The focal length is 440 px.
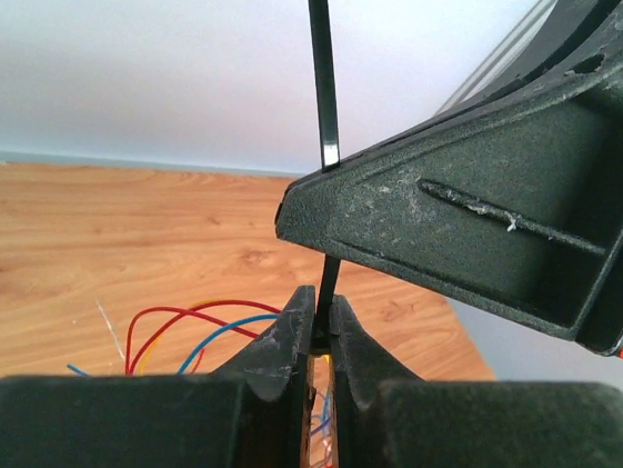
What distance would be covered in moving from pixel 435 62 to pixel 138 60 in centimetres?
46.2

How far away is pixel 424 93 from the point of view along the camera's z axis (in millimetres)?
766

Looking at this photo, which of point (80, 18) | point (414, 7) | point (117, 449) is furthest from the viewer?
point (414, 7)

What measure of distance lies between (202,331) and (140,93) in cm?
28.7

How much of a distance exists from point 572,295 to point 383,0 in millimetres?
544

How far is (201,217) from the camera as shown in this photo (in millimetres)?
580

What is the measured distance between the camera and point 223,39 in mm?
505

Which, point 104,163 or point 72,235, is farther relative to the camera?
point 104,163

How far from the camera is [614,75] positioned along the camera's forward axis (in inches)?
3.78

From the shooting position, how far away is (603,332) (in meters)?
0.103

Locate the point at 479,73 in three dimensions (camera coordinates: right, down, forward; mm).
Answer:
(301, -286, 774)

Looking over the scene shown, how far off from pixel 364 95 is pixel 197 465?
713 millimetres

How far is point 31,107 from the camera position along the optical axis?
47.4cm

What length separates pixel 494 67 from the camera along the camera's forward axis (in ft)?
2.483

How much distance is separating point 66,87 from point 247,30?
0.207 m

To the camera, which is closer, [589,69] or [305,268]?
[589,69]

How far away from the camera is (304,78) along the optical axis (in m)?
0.609

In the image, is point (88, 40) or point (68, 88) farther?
point (68, 88)

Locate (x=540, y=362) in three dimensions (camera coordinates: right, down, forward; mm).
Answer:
(394, 222, 725)

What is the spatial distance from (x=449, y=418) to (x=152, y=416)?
22mm

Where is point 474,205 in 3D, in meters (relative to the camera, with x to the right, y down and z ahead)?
(0.040, -0.007, 0.105)

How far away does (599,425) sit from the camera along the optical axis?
1.21 inches

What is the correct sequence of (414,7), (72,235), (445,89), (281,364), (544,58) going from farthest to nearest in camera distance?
(445,89)
(414,7)
(72,235)
(544,58)
(281,364)
